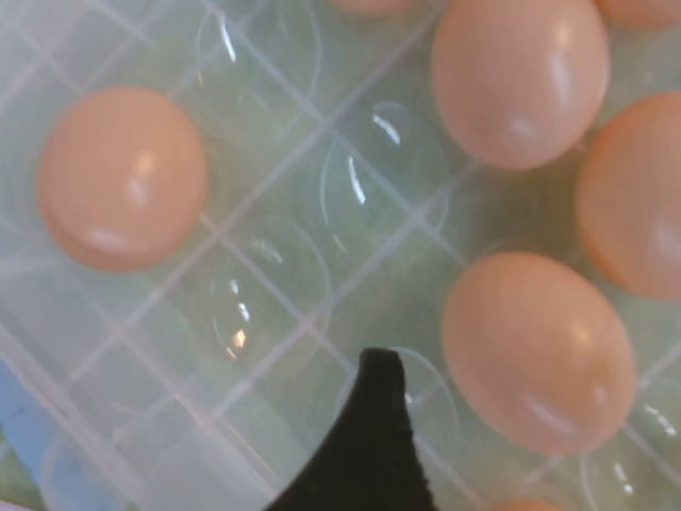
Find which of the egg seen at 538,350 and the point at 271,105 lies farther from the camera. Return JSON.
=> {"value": "point at 271,105"}
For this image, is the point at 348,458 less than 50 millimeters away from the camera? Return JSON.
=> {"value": false}
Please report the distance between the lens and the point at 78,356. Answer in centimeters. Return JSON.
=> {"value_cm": 22.1}
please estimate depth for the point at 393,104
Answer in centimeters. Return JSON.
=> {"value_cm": 20.0}
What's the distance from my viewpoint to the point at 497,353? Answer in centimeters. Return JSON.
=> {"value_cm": 15.8}
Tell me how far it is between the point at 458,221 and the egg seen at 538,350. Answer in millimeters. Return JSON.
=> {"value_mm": 57}
